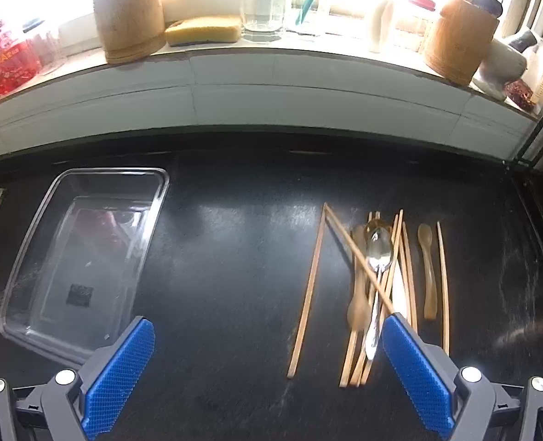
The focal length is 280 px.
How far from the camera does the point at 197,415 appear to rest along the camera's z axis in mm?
235

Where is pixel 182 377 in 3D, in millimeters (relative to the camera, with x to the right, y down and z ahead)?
(-95, 166, 258)

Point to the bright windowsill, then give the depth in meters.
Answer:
(219, 47), 0.320 meters

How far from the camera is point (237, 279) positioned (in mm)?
327

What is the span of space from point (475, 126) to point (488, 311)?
32.6 centimetres

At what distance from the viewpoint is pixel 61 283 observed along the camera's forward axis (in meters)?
0.299

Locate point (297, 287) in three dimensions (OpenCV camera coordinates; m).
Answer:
(0.031, 0.079, 0.326)

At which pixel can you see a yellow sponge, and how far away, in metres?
(202, 30), 0.306 metres

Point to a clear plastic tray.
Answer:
(48,197)

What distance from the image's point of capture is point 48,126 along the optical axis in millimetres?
374

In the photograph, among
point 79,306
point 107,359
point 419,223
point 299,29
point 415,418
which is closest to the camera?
point 107,359

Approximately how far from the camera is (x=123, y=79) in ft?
1.102

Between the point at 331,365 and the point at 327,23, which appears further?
the point at 327,23

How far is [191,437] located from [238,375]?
0.291ft

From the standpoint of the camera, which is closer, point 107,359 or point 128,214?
point 107,359

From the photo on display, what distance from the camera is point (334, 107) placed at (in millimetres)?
402

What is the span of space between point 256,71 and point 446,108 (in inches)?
12.38

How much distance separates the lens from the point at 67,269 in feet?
1.022

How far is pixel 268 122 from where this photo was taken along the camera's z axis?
1.399ft

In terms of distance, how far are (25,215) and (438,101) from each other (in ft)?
2.386
